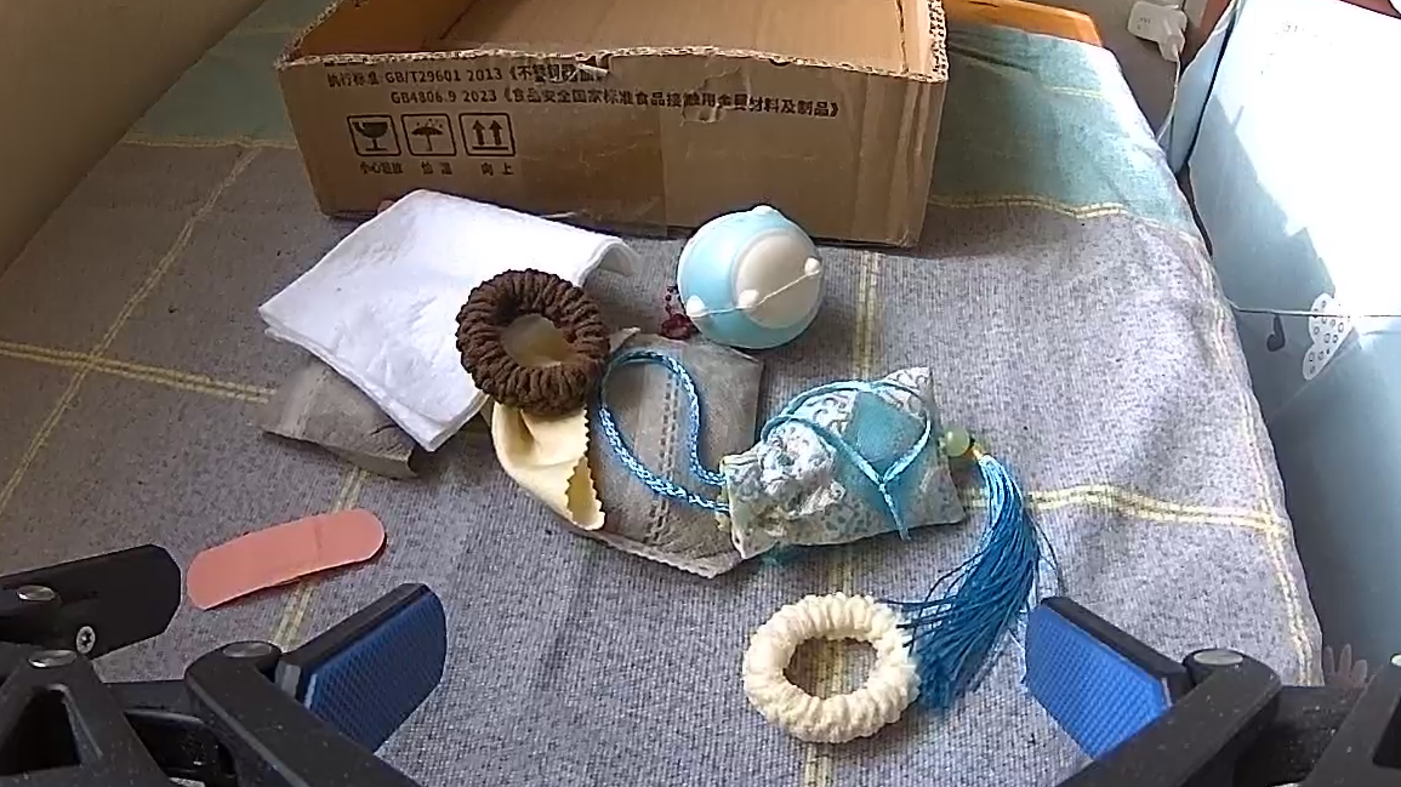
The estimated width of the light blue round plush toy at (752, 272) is 4.5 centimeters.
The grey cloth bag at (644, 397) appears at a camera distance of 27.0 centimeters.
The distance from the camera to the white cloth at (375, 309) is 27.8 centimeters.
